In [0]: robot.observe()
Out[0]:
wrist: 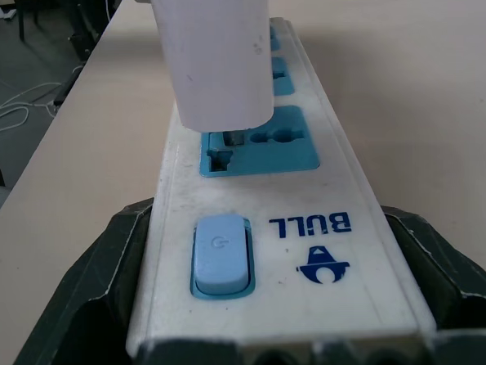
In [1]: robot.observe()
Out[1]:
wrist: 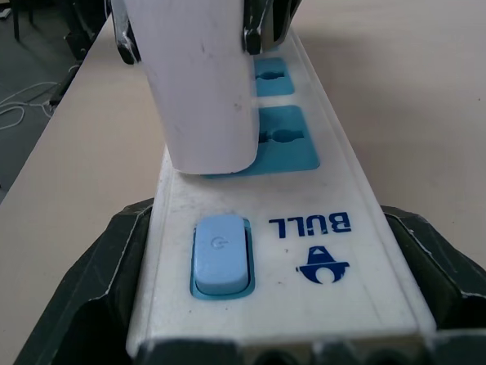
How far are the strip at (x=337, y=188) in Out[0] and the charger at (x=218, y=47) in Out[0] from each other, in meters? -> 0.043 m or so.
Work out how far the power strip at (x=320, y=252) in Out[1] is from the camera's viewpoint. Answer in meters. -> Somewhere near 0.069 m.
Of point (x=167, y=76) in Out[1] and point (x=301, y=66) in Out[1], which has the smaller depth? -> Going with point (x=167, y=76) in Out[1].
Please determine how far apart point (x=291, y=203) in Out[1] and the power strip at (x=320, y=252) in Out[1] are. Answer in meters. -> It comes to 0.015 m.
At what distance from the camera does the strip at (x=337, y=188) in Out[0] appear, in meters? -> Maybe 0.080 m.
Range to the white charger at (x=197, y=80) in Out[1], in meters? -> I'd say 0.073 m.
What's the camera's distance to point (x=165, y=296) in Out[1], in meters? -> I'd say 0.064 m.
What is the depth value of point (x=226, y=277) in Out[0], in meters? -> The camera is 0.063 m from point (x=226, y=277) in Out[0].
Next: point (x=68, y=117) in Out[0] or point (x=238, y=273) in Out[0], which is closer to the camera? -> Point (x=238, y=273) in Out[0], it seems.
